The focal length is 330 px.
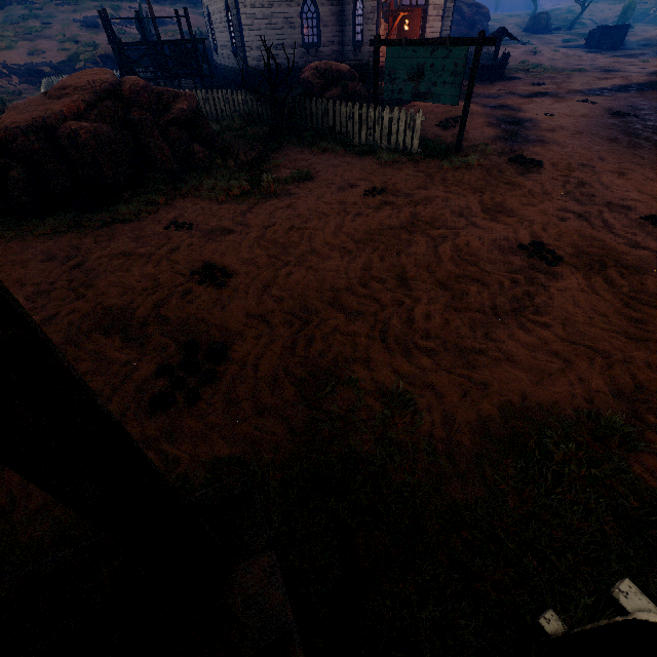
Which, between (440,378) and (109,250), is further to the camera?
(109,250)

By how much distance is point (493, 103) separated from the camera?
45.2 feet

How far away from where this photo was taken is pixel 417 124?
816cm

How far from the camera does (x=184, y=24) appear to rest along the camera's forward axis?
111ft

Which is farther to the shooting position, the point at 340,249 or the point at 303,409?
the point at 340,249

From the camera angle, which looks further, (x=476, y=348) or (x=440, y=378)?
(x=476, y=348)

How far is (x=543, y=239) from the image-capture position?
508 cm

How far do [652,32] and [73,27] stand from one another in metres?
60.9

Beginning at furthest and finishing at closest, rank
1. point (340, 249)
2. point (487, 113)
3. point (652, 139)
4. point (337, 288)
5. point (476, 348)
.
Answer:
point (487, 113) > point (652, 139) > point (340, 249) > point (337, 288) > point (476, 348)

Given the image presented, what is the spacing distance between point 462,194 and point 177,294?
18.5 ft

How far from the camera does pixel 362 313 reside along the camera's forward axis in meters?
3.97

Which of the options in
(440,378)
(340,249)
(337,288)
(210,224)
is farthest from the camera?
(210,224)

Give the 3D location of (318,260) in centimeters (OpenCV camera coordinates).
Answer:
(-15, -103, 494)

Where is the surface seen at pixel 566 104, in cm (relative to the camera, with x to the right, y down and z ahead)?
(937, -884, 1295)

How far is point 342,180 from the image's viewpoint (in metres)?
7.46

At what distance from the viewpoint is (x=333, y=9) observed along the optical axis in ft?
60.6

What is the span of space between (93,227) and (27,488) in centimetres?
508

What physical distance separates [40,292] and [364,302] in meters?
4.49

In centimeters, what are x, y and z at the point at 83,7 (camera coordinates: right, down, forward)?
(-2362, -3094, 3169)

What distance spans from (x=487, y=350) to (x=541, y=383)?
1.83 feet

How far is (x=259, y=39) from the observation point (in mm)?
17922

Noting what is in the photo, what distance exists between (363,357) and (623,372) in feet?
8.07

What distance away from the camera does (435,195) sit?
6605mm
